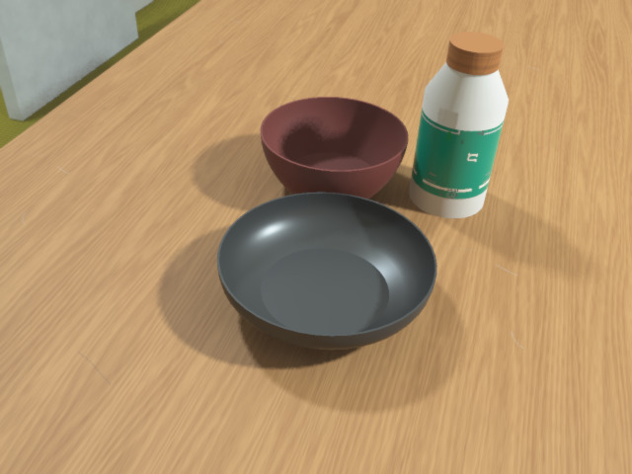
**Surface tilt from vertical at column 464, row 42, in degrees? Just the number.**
90

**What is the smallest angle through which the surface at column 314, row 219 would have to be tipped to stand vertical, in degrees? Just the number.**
45

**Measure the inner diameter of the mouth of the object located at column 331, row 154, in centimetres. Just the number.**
9.1

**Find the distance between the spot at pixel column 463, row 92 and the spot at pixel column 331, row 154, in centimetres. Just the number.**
11.8

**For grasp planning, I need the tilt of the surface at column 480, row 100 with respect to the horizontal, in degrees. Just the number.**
61

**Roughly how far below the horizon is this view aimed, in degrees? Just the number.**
39

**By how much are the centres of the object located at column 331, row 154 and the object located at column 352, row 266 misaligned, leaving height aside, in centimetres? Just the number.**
10.7

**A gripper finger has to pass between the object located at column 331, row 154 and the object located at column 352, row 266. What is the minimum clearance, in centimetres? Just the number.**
0.6

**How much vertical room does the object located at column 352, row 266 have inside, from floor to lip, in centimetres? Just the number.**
2.4

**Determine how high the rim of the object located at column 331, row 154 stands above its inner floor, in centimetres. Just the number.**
3.5

